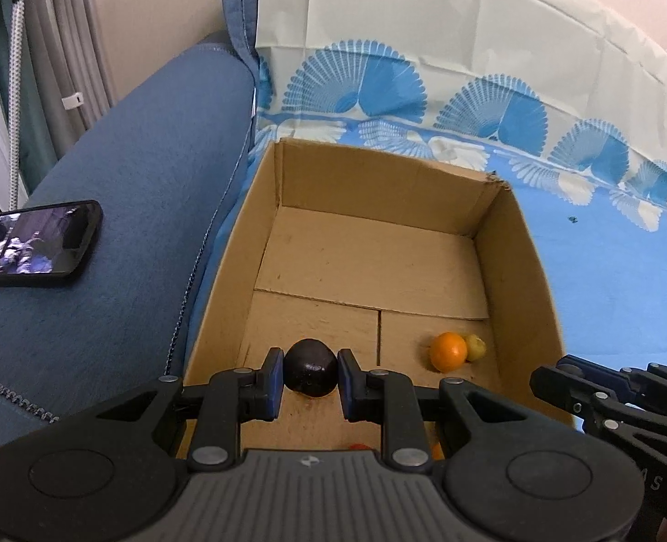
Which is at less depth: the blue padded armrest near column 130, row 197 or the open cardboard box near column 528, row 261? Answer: the blue padded armrest
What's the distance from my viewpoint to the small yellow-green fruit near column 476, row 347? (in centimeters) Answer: roughly 31.4 centimeters
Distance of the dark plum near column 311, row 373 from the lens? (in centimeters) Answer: roughly 13.4 centimeters
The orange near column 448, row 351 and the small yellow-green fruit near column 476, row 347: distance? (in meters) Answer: roughly 0.038 meters
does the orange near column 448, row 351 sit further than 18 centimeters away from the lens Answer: yep
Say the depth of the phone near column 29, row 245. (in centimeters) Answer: roughly 18.1 centimeters
